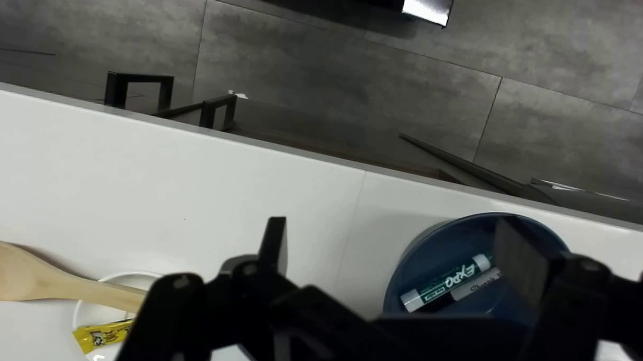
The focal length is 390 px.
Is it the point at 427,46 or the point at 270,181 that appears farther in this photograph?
the point at 427,46

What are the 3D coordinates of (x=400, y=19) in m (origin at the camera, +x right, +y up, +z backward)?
(0.243, 0.497, -1.197)

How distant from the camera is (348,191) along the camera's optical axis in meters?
0.38

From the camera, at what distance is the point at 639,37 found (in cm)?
128.3

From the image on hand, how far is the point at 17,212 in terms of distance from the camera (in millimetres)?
361

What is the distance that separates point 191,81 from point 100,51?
0.921 feet

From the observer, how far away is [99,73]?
3.899 ft

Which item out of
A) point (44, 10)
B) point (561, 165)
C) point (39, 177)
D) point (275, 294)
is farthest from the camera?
point (561, 165)

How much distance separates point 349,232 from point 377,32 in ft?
3.20

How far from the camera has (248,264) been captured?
0.12 m

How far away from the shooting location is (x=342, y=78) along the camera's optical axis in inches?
48.47

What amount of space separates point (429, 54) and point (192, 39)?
29.04 inches

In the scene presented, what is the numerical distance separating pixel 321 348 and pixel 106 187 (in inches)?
13.59

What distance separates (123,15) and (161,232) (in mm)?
1042

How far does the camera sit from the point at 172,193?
365 millimetres

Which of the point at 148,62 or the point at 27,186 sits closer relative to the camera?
the point at 27,186

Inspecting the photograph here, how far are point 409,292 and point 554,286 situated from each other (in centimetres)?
30.3

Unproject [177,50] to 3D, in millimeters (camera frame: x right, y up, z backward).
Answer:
(-439, 396, -1179)

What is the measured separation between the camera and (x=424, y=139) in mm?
1312

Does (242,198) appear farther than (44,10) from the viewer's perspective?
No

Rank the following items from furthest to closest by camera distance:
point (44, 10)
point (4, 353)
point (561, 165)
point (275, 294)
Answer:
point (561, 165) > point (44, 10) > point (4, 353) > point (275, 294)

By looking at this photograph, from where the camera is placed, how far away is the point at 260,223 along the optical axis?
0.38 metres

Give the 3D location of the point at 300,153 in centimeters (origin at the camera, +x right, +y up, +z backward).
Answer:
(-2.1, 2.6, -37.4)
